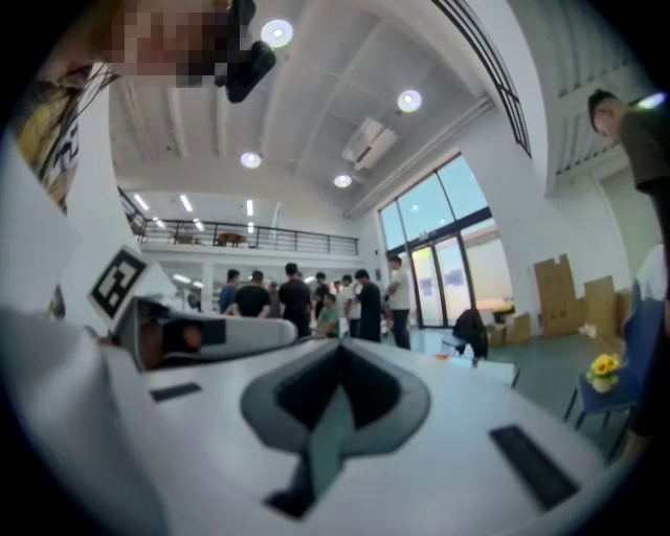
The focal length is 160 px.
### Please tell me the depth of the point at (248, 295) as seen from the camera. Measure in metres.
The depth is 1.81 m.

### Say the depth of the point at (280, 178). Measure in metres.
Its depth is about 5.40 m.

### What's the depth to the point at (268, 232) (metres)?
The depth is 4.96 m.

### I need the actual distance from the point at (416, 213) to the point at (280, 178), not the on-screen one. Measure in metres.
Straight line: 5.07 m.

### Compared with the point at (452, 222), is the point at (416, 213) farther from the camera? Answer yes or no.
Yes.

